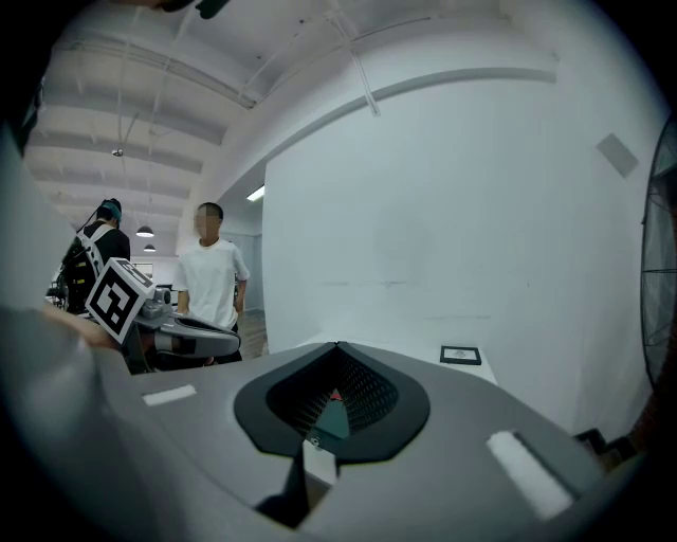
nearer the camera, the point at (x=240, y=237) or the point at (x=406, y=144): the point at (x=406, y=144)
the point at (x=302, y=301) depth from viewpoint: 36.9 inches
depth at the point at (x=229, y=228): 148.7 inches
depth of the point at (x=342, y=310): 31.3 inches
depth to the point at (x=388, y=168): 25.9 inches
